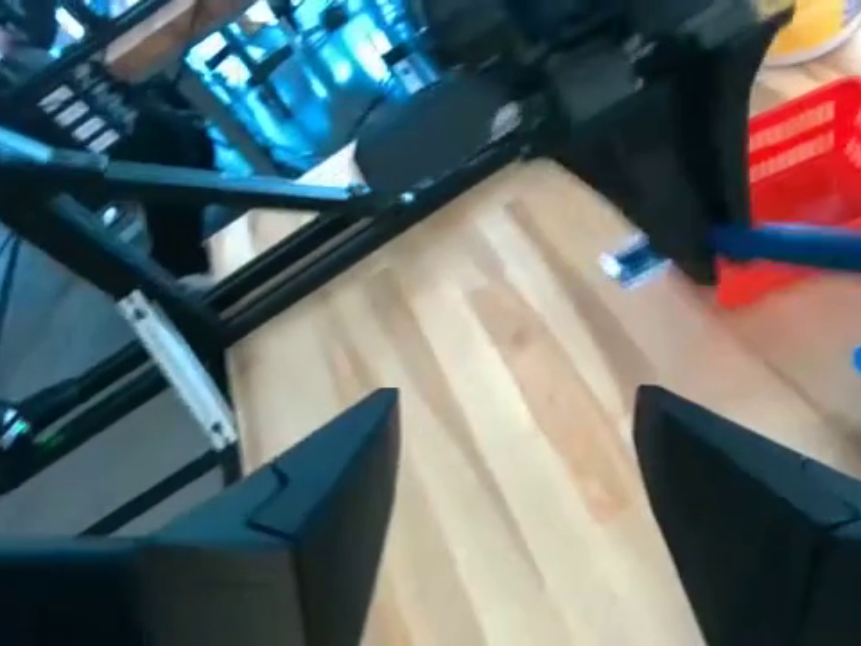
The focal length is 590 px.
Q1. If the handle at (797, 243) is the target, which direction of camera turn would worsen the aim, right or left?
A1. left

Q2. If this photo were rotated a quarter turn anticlockwise, which part would the handle at (797, 243) end up in, top or bottom?
A2. top

